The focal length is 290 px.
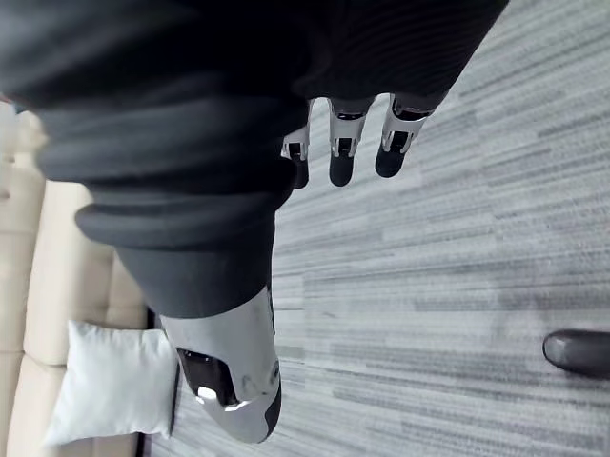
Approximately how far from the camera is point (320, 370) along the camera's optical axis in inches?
29.46

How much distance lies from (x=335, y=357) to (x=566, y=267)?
0.496 meters

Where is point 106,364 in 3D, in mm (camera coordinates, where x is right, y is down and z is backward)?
(-692, 452, -1057)

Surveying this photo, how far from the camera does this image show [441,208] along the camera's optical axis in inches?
24.22

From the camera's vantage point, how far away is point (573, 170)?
0.486 m

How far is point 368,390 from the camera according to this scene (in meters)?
0.654

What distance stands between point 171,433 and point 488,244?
129.3 cm

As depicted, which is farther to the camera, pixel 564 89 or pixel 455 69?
pixel 564 89

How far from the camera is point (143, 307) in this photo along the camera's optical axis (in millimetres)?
1236

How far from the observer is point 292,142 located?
0.147 meters

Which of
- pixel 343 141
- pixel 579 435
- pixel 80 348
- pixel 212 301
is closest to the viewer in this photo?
pixel 212 301

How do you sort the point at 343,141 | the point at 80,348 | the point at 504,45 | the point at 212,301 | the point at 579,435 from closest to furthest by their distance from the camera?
the point at 212,301 < the point at 343,141 < the point at 579,435 < the point at 504,45 < the point at 80,348

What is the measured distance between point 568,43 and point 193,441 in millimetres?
1478

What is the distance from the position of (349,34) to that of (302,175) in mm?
106

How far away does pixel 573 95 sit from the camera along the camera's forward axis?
1.638 ft

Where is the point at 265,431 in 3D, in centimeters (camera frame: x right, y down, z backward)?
(-0.9, 5.4, -8.2)

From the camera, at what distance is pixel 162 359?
114.4 centimetres

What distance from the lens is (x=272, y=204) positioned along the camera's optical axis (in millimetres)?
62

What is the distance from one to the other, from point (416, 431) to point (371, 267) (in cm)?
34.2

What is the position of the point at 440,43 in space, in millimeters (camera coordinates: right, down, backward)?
(34, -47, -70)

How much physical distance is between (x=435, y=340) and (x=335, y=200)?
1.382 feet

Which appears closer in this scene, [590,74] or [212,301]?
[212,301]
